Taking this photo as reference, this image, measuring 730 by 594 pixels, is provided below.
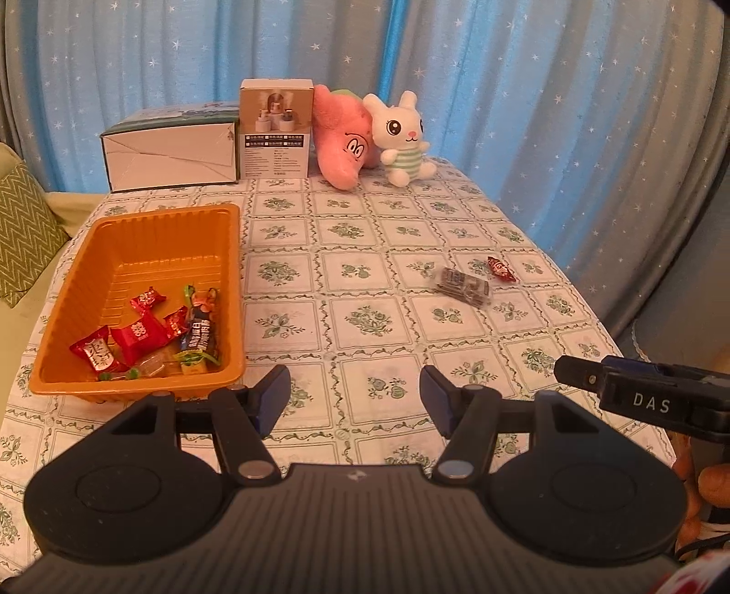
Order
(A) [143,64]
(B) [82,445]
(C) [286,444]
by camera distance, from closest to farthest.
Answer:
(B) [82,445]
(C) [286,444]
(A) [143,64]

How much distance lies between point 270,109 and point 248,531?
2.045 feet

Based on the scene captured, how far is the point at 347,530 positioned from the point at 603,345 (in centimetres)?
51.3

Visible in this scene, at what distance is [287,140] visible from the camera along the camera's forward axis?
0.582 m

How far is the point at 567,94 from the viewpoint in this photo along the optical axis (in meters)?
0.678

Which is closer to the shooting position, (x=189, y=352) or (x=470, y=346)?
(x=189, y=352)

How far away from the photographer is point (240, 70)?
29.73 inches

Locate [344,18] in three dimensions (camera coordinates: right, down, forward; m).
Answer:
(-0.027, -0.623, 0.602)

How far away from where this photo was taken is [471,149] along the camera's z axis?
0.880 metres

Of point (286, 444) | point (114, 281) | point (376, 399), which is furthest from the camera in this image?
point (114, 281)

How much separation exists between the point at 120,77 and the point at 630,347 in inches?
80.01

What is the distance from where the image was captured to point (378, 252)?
48.5cm

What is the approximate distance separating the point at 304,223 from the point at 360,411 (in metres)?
0.311

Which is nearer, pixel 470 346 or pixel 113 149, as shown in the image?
pixel 470 346

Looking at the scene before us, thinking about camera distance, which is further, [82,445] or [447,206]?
[447,206]

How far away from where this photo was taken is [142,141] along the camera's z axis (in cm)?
48.9

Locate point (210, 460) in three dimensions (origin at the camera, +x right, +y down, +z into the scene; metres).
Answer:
(-0.121, 0.143, 0.240)

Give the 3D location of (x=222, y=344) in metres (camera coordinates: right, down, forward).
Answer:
(-0.131, 0.055, 0.314)

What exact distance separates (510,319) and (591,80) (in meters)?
0.792

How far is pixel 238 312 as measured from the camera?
0.950 feet

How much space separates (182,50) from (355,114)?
1.838ft

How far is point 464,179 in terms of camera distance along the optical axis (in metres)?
0.746

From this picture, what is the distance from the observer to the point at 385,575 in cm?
3.6
